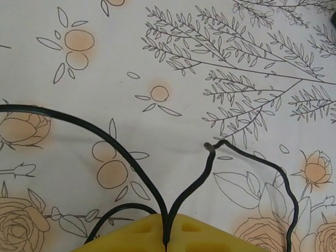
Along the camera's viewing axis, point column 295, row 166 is 0.144 m out.
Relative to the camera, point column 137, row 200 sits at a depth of 0.116 m.
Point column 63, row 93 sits 0.117 m from the camera.
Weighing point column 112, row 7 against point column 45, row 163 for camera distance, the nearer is point column 45, row 163.
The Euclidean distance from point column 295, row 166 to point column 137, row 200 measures 0.083 m.
